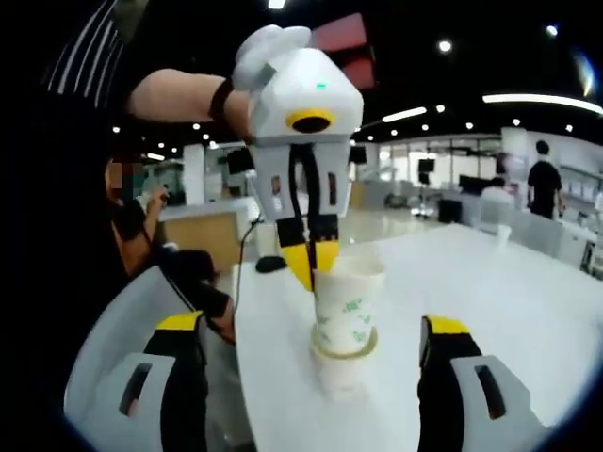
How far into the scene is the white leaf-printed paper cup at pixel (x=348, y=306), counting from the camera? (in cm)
15.2 cm

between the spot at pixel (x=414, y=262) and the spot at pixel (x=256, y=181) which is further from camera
the spot at pixel (x=414, y=262)

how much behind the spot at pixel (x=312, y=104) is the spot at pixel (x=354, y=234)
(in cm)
346.2 cm

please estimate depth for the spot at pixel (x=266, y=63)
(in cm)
8.4 cm

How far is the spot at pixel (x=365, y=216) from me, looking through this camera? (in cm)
476.0 cm

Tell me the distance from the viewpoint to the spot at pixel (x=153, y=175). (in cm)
430.6 cm

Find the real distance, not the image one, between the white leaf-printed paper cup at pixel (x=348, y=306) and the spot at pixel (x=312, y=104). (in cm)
14.5 cm

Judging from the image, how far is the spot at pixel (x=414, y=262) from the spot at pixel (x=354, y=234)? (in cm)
302.5 cm

